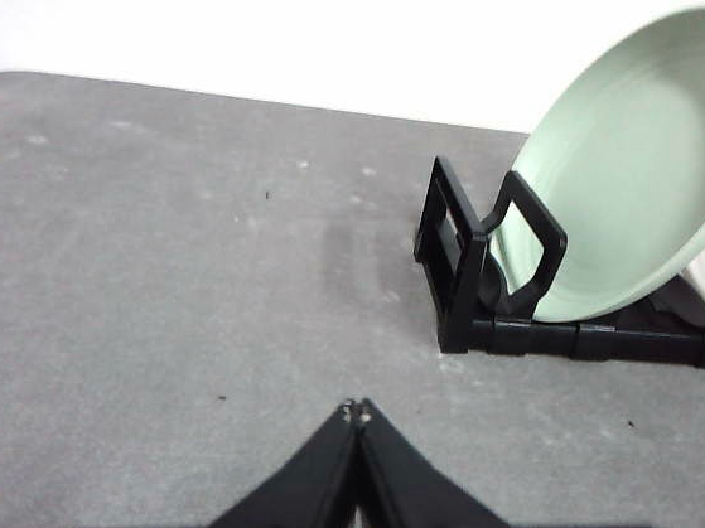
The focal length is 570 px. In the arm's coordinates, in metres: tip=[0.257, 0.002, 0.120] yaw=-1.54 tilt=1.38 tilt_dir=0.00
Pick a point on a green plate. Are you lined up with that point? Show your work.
Green plate: at (650, 165)
Spot straight below the gripper: below the image
Gap right in the image: about 0.173 m
Gap up in the image: about 0.230 m
Image right, in the arm's axes = (cos(yaw), sin(yaw)) = (cos(-1.54), sin(-1.54)) = (0.031, -1.000)
Image up, in the arm's axes = (-sin(yaw), cos(yaw)) = (1.000, 0.031)
Move = gap right * image right + gap up * image up = 0.173 * (0.031, -1.000) + 0.230 * (1.000, 0.031) = (0.235, -0.166) m
New position = tip + move = (0.257, 0.002) + (0.235, -0.166) = (0.492, -0.164) m
Distance to move = sqrt(0.235^2 + (-0.166)^2) = 0.288 m
Lined up (within 0.02 m)? 0.288 >= 0.02, so no
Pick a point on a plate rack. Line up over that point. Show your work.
Plate rack: at (460, 272)
Spot straight below the gripper: below the image
Gap right in the image: about 0.065 m
Gap up in the image: about 0.177 m
Image right, in the arm's axes = (cos(yaw), sin(yaw)) = (cos(-1.54), sin(-1.54)) = (0.031, -1.000)
Image up, in the arm's axes = (-sin(yaw), cos(yaw)) = (1.000, 0.031)
Move = gap right * image right + gap up * image up = 0.065 * (0.031, -1.000) + 0.177 * (1.000, 0.031) = (0.179, -0.060) m
New position = tip + move = (0.257, 0.002) + (0.179, -0.060) = (0.436, -0.058) m
Distance to move = sqrt(0.179^2 + (-0.060)^2) = 0.189 m
Already lined up (within 0.02 m)? 0.189 >= 0.02, so no
